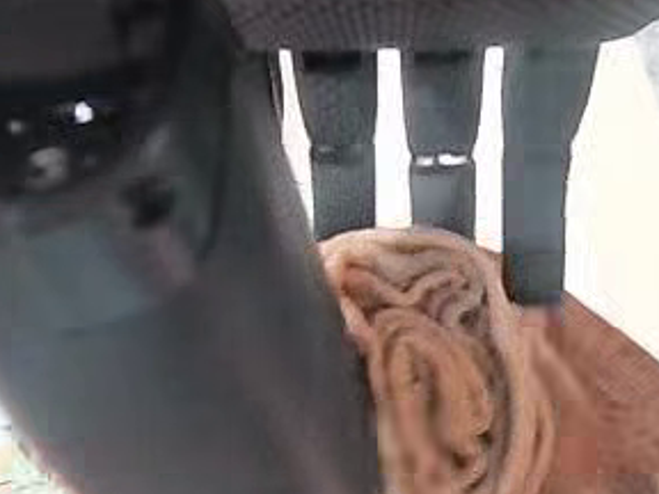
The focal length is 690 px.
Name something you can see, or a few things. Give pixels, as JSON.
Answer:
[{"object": "cloth", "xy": [538, 449]}]

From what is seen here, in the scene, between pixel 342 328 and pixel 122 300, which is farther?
pixel 342 328

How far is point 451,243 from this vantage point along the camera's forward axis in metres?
0.12

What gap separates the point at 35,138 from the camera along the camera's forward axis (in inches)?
2.30

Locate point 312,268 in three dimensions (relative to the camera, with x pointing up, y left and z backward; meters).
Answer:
(-0.002, 0.002, -0.081)

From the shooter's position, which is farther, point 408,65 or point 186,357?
point 408,65

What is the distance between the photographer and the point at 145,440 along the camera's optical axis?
0.07 m

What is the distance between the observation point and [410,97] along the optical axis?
0.407 feet

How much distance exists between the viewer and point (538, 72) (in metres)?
0.11

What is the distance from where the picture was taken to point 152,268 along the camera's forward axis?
62 millimetres

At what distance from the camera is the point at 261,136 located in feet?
0.23

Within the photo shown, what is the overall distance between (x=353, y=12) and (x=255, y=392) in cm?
4.1

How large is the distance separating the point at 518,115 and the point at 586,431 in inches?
2.24

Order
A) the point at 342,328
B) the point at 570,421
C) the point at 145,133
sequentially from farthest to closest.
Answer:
the point at 570,421, the point at 342,328, the point at 145,133

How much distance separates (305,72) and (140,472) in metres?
0.07

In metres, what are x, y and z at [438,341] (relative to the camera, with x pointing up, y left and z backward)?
(-0.016, -0.018, -0.115)

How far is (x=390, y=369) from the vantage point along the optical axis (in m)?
0.11
